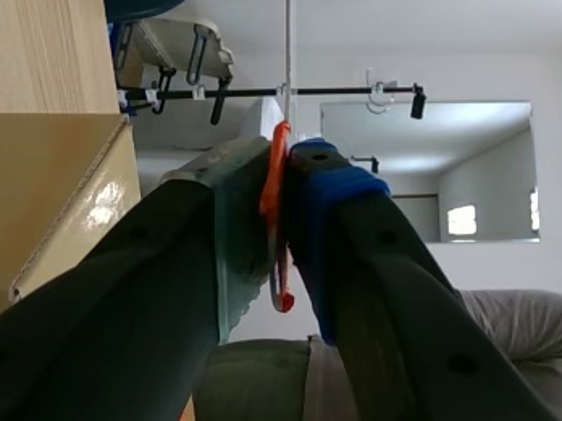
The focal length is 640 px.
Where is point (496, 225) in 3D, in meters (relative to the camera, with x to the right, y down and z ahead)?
(0.977, 0.067, 2.813)

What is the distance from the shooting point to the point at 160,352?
0.088 metres

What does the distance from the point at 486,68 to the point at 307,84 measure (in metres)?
0.756

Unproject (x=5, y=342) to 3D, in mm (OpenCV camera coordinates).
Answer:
(-28, 13, 69)

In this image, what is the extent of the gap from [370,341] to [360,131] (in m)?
2.822

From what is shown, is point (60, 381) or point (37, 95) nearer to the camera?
point (60, 381)

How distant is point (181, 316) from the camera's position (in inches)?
3.69

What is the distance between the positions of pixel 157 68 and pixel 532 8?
1439 mm

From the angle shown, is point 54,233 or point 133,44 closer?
point 54,233

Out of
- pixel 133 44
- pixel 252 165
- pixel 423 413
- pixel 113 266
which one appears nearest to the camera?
pixel 423 413

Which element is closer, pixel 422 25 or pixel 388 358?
pixel 388 358

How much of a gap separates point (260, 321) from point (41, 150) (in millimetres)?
2335

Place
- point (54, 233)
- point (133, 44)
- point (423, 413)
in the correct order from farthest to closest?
point (133, 44) > point (54, 233) > point (423, 413)

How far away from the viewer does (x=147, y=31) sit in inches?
85.92

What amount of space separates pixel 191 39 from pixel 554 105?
1.492 metres

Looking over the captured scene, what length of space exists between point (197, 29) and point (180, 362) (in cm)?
207.2

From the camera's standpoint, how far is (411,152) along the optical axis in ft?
10.023

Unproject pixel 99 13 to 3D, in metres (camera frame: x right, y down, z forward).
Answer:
(-0.148, -0.161, 0.515)

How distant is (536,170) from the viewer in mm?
2505

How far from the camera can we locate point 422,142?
293.5cm

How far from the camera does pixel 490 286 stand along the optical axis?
253.2 centimetres

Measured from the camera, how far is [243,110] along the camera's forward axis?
2.507 m

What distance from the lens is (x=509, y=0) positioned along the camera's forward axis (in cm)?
203.7
